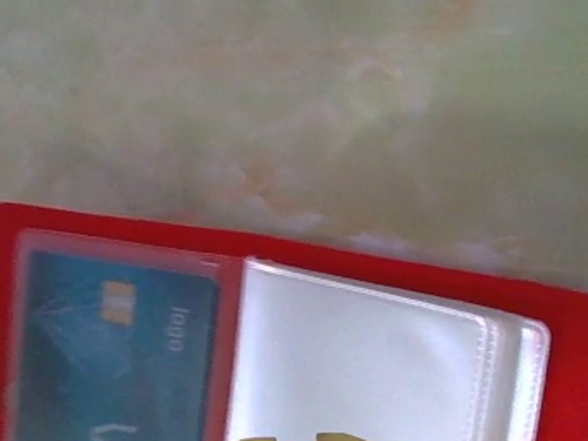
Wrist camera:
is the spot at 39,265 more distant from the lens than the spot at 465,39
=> yes
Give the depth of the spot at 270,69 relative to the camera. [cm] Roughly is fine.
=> Around 17 centimeters.
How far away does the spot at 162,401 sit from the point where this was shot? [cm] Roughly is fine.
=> Looks like 17 centimeters.
